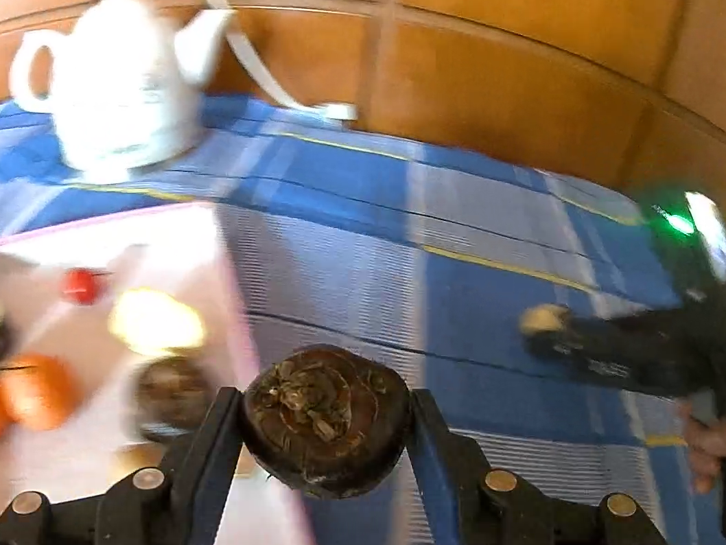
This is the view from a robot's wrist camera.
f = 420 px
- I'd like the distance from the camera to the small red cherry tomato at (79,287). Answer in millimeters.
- 240 millimeters.
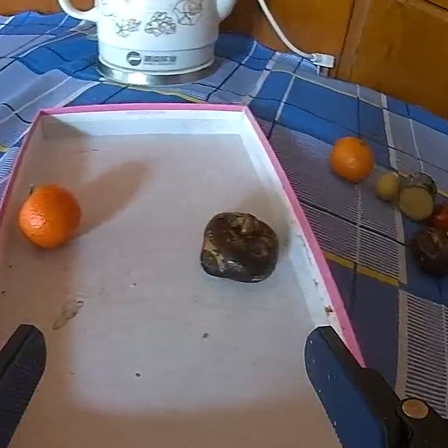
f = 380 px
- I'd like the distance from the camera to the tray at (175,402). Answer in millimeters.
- 172 millimeters.
